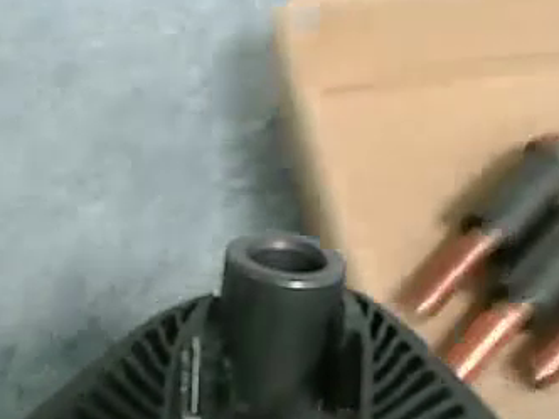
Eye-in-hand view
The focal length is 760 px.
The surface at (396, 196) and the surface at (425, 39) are 5.4 cm apart.
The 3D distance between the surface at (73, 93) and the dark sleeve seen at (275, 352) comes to 16.1 cm.
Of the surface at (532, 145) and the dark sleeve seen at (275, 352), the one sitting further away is the surface at (532, 145).
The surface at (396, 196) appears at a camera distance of 22.4 cm.
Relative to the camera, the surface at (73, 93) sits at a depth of 25.0 cm.
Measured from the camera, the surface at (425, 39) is 23.9 cm away.
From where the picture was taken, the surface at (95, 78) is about 25.4 cm away.
